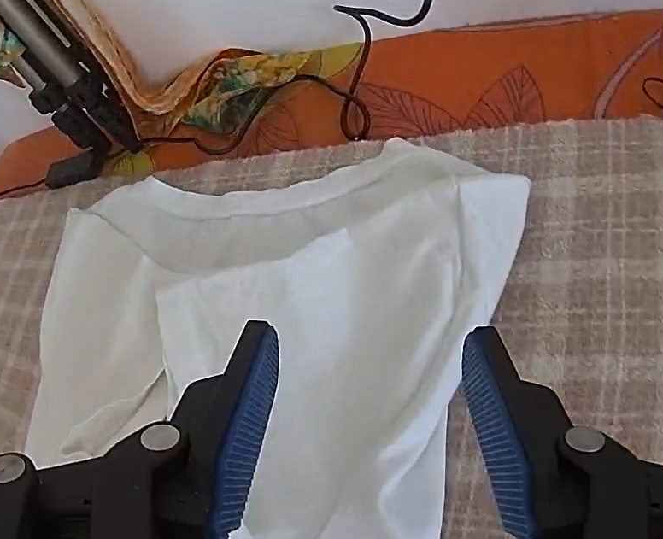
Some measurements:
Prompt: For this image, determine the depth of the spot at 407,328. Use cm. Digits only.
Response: 20.4

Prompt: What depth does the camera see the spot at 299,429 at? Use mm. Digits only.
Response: 207

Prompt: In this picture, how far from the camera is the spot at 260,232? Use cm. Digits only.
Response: 26.2

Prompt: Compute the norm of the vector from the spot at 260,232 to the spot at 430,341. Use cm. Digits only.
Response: 10.8

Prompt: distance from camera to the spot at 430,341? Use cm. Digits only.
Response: 19.5

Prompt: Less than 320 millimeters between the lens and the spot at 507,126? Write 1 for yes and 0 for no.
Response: 1

